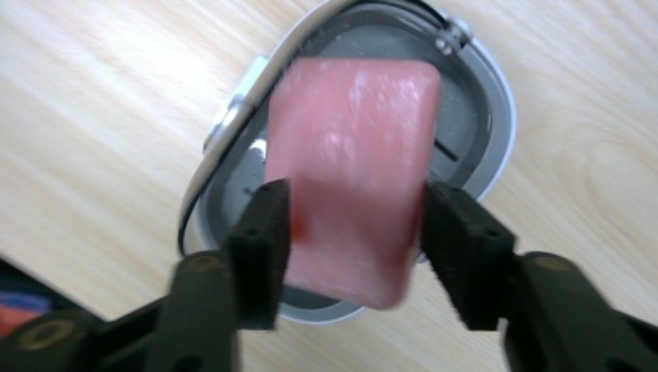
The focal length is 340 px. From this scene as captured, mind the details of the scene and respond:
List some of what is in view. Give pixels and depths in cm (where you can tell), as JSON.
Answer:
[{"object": "grey dish", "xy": [489, 123], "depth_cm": 14.6}, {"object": "pink soap bar", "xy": [353, 169]}]

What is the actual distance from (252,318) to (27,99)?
0.18 m

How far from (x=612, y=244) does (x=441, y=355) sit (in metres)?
0.11

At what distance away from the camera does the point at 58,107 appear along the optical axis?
6.75 inches

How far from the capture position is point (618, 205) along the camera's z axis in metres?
0.16

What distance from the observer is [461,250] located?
0.247 feet

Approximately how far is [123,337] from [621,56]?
0.652 ft

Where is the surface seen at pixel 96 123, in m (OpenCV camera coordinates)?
(-0.119, -0.032, 0.172)

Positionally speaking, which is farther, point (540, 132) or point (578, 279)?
point (540, 132)

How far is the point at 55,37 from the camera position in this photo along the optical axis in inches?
6.30

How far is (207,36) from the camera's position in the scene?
0.507 ft

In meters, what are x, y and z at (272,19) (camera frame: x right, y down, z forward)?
(-0.025, -0.074, 0.150)

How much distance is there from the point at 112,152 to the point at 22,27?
0.07 m

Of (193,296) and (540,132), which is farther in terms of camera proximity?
(540,132)

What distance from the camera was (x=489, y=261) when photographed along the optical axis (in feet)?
0.23

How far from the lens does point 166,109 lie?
0.548 feet

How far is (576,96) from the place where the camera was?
149 millimetres

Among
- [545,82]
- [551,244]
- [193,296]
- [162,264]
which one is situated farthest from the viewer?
[162,264]
